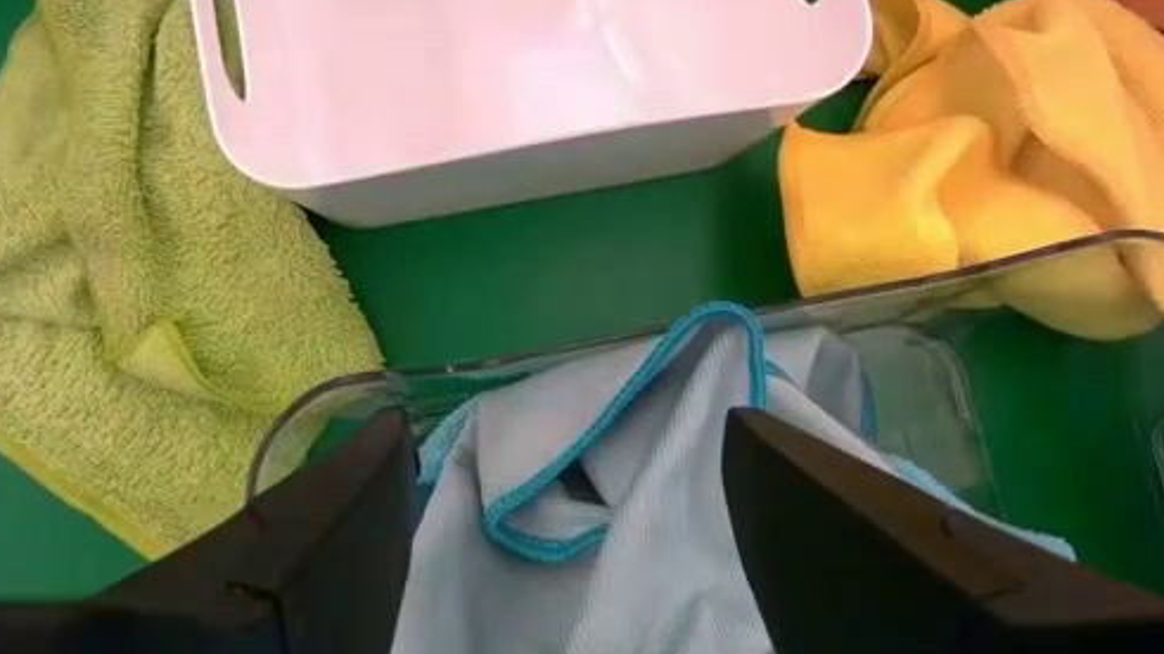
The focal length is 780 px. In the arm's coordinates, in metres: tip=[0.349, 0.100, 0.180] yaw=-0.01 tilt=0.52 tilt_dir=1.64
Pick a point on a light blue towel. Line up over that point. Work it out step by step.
Light blue towel: pixel (558, 586)
Going straight down, the gripper lands at: (560, 454)
Offset right in the image ≈ -0.002 m
Offset up in the image ≈ -0.033 m
Image right, in the arm's axes = (cos(yaw), sin(yaw)) = (cos(-0.01), sin(-0.01)) = (1.000, -0.010)
Image up, in the arm's axes = (-sin(yaw), cos(yaw)) = (0.010, 1.000)
Move = offset right * image right + offset up * image up = -0.002 * (1.000, -0.010) + (-0.033) * (0.010, 1.000) = (-0.002, -0.033) m
Target = tip + move = (0.349, 0.100) + (-0.002, -0.033) = (0.347, 0.067) m
Length of the move = sqrt((-0.002)^2 + (-0.033)^2) = 0.033 m
Lined up before the move (within 0.02 m)? 0.033 >= 0.02, so no
